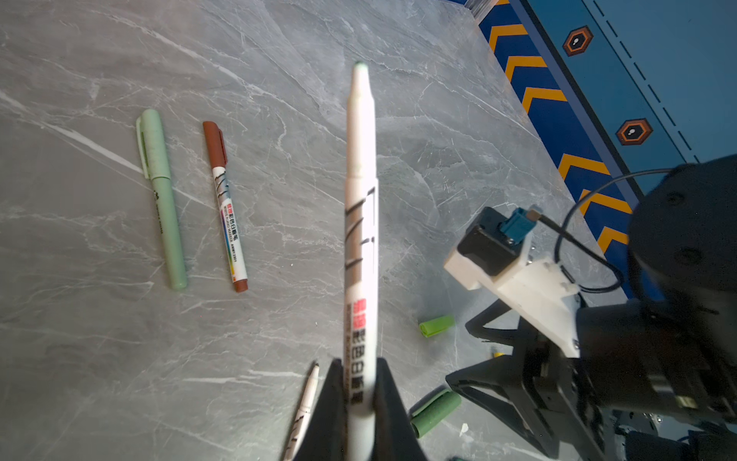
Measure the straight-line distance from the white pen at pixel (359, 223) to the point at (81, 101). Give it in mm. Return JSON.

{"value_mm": 263}

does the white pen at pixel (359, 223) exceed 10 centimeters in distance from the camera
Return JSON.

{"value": false}

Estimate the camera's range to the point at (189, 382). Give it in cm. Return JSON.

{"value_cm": 17.5}

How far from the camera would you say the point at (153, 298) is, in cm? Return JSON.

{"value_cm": 18.1}

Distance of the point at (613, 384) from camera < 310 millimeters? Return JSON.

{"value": true}

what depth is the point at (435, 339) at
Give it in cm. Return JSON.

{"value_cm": 27.3}

